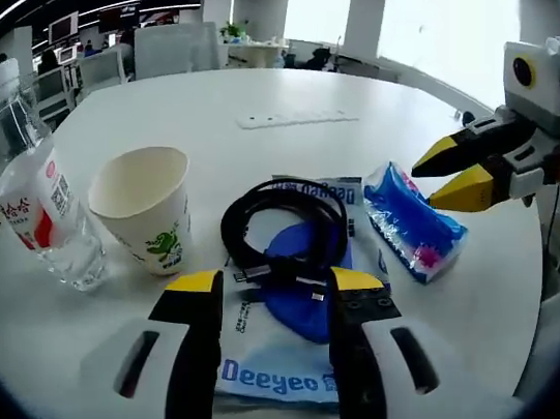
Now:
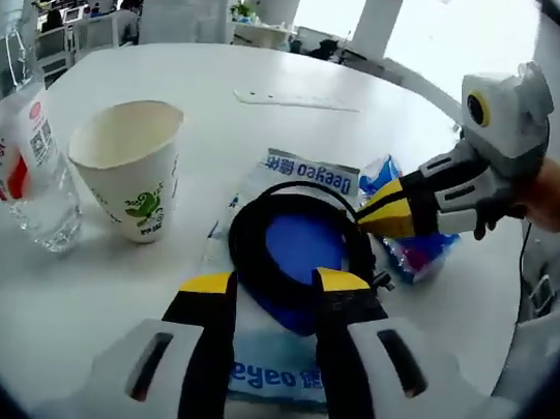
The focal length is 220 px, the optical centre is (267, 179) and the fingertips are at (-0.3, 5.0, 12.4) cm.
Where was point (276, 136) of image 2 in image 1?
[278, 158]
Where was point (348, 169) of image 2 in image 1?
[350, 179]
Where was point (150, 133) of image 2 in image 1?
[160, 179]
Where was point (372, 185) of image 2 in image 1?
[376, 193]
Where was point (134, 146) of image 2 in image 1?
[147, 193]
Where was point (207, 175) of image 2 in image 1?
[218, 206]
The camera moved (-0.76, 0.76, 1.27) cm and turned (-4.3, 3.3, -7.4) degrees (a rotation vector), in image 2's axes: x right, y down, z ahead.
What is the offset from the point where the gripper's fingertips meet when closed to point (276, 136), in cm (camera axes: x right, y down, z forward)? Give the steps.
Match in image 1: (278, 158)
Lens distortion: small
With the camera's turn undone = (278, 158) rotated by (4.3, -3.3, 7.4) degrees = (269, 142)
Disparity in x = 269 - 276 = -7 px, too small to triangulate
Depth: about 28.6 cm
Right of the camera = (x - centre x) * depth / focal length = (276 - 267) * 28.6 / 220 = 1.2 cm
Down from the camera = (y - centre y) * depth / focal length = (136 - 179) * 28.6 / 220 = -5.6 cm
Offset = (right, down, depth) - fingertips = (1.2, -5.6, 28.6) - (-0.3, 5.0, 12.4) = (1.5, -10.6, 16.2) cm
Would the fingertips close on that exact spot? no
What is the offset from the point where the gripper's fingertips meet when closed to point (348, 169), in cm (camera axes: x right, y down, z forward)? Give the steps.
Match in image 1: (350, 179)
Lens distortion: small
With the camera's turn undone = (350, 179) rotated by (4.3, -3.3, 7.4) degrees = (336, 172)
Disparity in x = 336 - 348 = -12 px
Pixels from centre = 336 - 267 = 69 px
Depth = (focal length * move right - pixels from centre * move ahead) / disparity = (220 * (-0.76) - 69 * 1.27) / (-12) = (-167.2 - 87.63) / (-12) = -254.83 / (-12) = 21.2 cm
Right of the camera: about 8.2 cm
Down from the camera: about -1.0 cm
Offset = (right, down, depth) - fingertips = (8.2, -1.0, 21.2) - (-0.3, 5.0, 12.4) = (8.5, -6.0, 8.8) cm
Would the fingertips close on that exact spot? no
